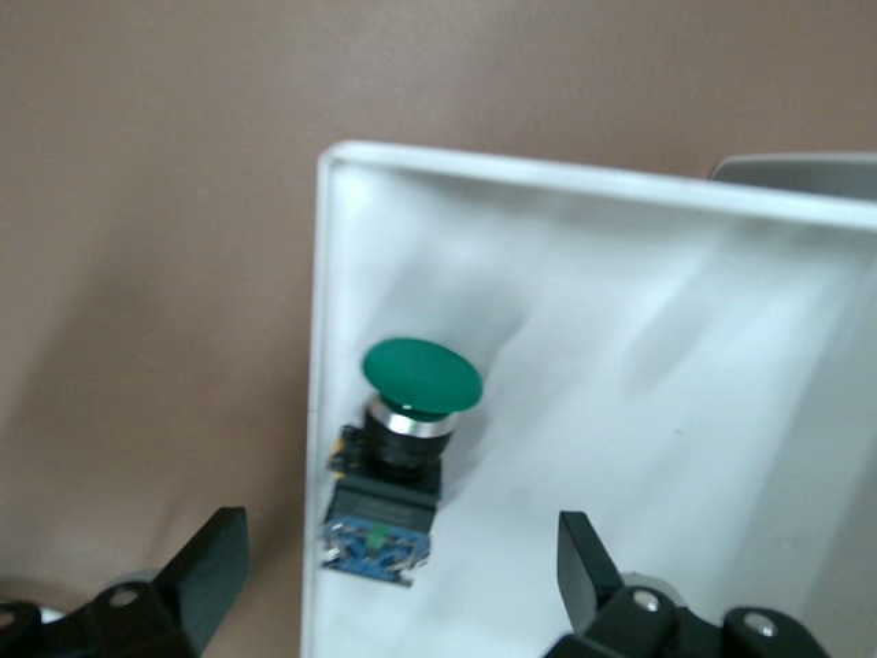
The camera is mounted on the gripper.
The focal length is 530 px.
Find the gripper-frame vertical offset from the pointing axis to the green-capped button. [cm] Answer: Up 4.5 centimetres
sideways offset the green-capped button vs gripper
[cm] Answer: Right 0.4 centimetres
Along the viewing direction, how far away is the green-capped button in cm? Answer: 16.5 centimetres
